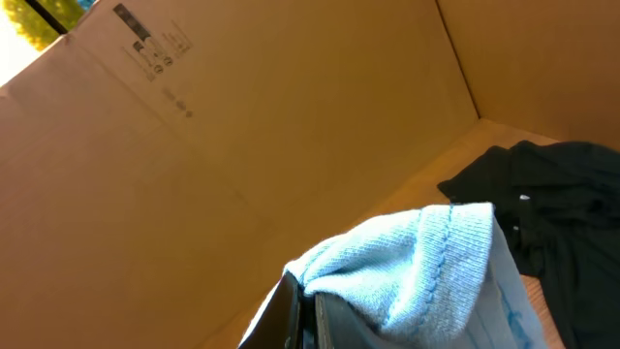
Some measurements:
### Given the point at [611, 183] and the point at [581, 143], return the one farther from the camera.
point at [581, 143]

### Please compute the straight-line distance between the point at [266, 77] and the point at [589, 18]. Use inches. Round it. Digits only.
23

### From the camera's point of view, is the point at [170, 213] or the point at [570, 216] farther away?
point at [170, 213]

### what is distance of the point at [266, 77] to the camera
Use inches. Round it. Digits only.
27

### How far apart are the point at [570, 216] and the point at [172, 305] in real space, point to point, in inches? Round it. Digits only.
37

